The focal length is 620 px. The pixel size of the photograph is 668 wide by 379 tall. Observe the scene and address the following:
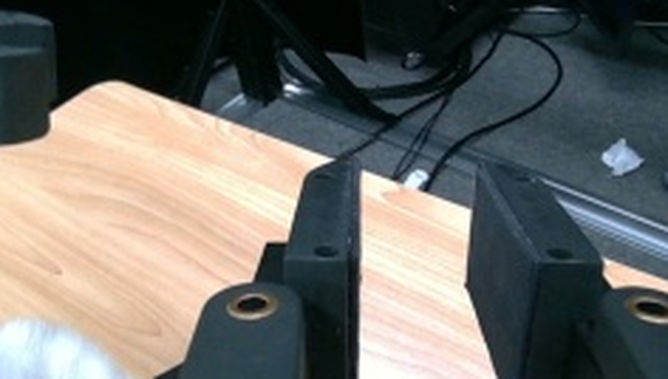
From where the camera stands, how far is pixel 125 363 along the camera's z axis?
35.7 cm

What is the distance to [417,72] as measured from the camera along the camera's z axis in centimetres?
165.5

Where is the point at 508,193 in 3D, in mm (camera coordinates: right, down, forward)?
(27, 1, 93)

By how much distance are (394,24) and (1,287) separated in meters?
1.259

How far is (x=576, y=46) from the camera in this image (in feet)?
5.545

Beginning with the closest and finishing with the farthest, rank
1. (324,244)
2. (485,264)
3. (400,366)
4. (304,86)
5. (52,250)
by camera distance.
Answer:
(324,244) → (485,264) → (400,366) → (52,250) → (304,86)

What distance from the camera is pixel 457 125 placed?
1498 millimetres

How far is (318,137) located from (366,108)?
0.453ft

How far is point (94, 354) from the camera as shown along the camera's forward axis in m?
0.363

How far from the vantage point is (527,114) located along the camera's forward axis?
4.891ft

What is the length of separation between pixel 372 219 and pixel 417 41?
1207mm

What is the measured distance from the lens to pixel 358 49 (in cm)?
157.3

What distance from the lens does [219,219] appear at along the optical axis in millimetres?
435

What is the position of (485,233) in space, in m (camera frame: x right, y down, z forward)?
(0.024, 0.007, 0.098)

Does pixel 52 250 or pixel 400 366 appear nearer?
pixel 400 366

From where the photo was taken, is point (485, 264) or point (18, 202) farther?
point (18, 202)

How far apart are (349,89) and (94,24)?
58.1cm

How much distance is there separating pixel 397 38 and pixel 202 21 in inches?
18.73

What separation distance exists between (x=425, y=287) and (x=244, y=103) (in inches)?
54.52

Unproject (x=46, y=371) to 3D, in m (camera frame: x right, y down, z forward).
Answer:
(-0.163, 0.104, 0.357)

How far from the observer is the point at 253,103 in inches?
65.27

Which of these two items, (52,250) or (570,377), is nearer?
(570,377)

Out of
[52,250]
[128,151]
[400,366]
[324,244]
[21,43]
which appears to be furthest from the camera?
[128,151]
